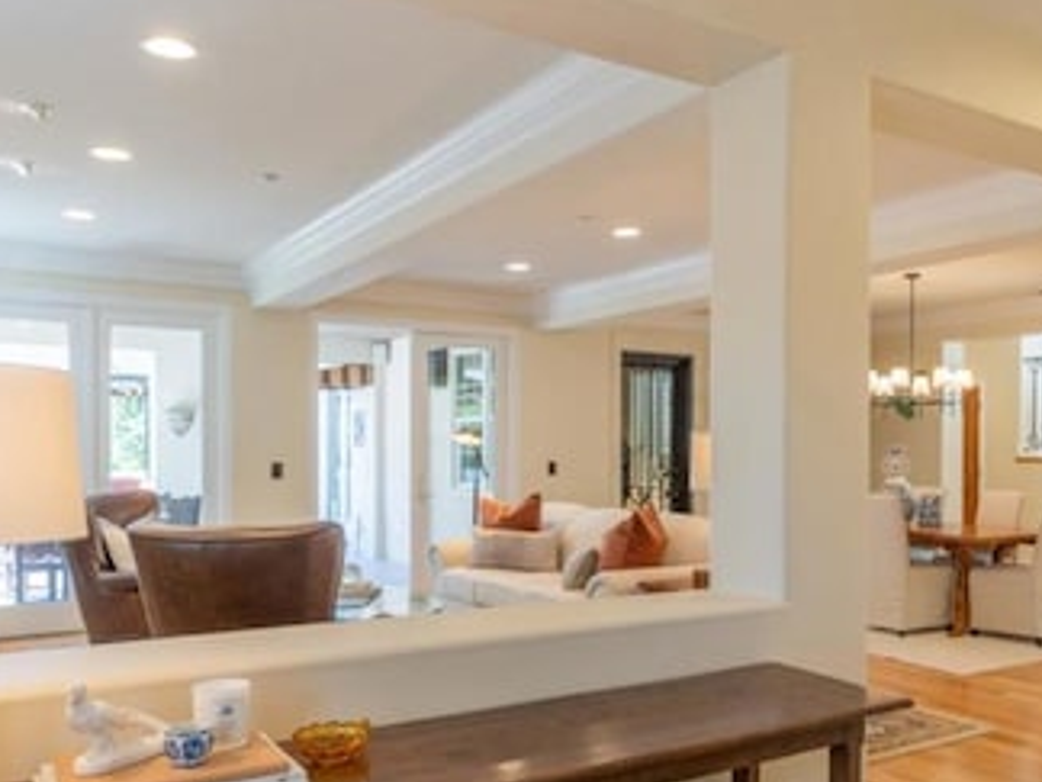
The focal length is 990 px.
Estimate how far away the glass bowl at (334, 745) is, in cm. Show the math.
Endpoints: (287, 744), (370, 734)
Physical span ≈ 14.2 cm
Span in pixels = √((370 − 287)² + (744 − 734)²) = 84 px
Distance = focal length × physical span ÷ span in pixels = 990 × 14.2 ÷ 84 = 167.4 cm
